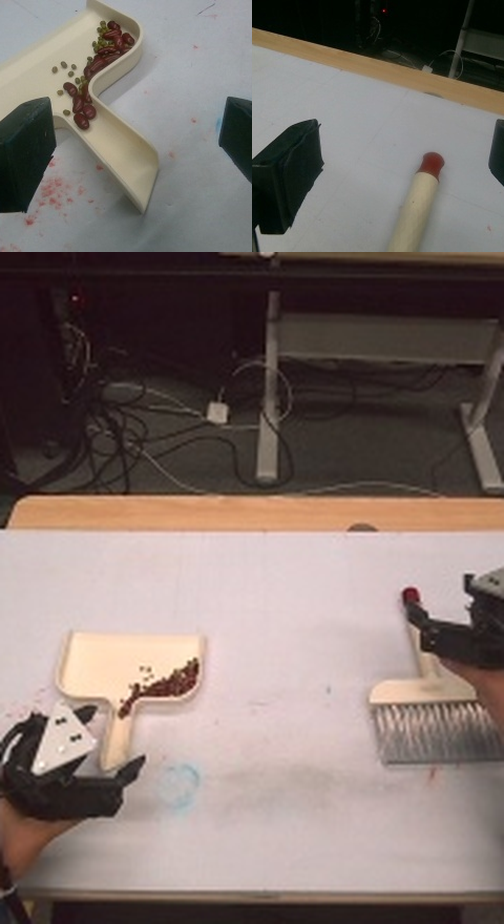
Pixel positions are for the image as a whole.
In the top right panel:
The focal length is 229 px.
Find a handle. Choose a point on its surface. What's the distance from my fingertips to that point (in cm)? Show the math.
Where the fingertips would meet: at (405, 143), depth ≈ 11.2 cm
Handle: at (415, 207), depth ≈ 18.0 cm
Forward = object depth - fingertip depth = 18.0 - 11.2 = 6.8 cm
Right of the fingertips ≈ 1.4 cm
Down from the fingertips ≈ 5.6 cm
Total distance = √(forward² + right² + down²) = √(6.8² + 1.4² + 5.6²) = 8.9 cm
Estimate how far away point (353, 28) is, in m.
1.417
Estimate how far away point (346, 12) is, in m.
1.316
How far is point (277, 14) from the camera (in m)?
1.343
